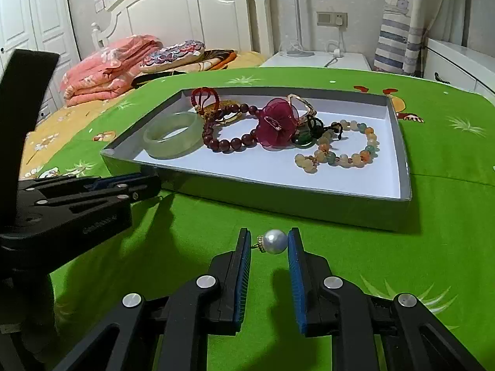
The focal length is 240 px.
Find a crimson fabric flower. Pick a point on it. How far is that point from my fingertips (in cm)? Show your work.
Where the fingertips would meet: pixel (270, 244), depth ≈ 12.9 cm
Crimson fabric flower: pixel (276, 126), depth ≈ 22.6 cm
Forward = object depth - fingertip depth = 22.6 - 12.9 = 9.7 cm
Right of the fingertips ≈ 0.7 cm
Down from the fingertips ≈ -8.5 cm
Straight-line distance = √(forward² + right² + down²) = √(9.7² + 0.7² + (-8.5)²) = 12.9 cm
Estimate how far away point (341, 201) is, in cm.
14.6
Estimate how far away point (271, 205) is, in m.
0.170
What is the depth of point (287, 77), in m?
0.407
